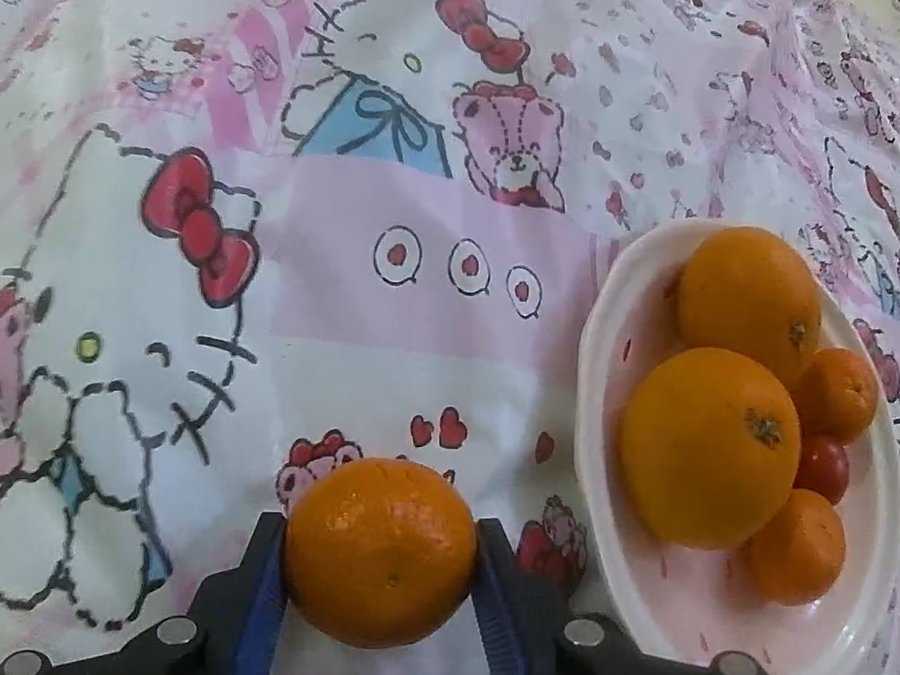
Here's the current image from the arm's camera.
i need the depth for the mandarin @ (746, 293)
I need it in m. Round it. Close to 0.14 m.
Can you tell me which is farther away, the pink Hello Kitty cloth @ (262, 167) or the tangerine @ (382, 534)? The pink Hello Kitty cloth is further away.
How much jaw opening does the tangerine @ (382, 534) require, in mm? Probably around 40 mm.
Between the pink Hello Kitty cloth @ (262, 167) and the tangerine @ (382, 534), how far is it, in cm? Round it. The distance is about 12 cm.
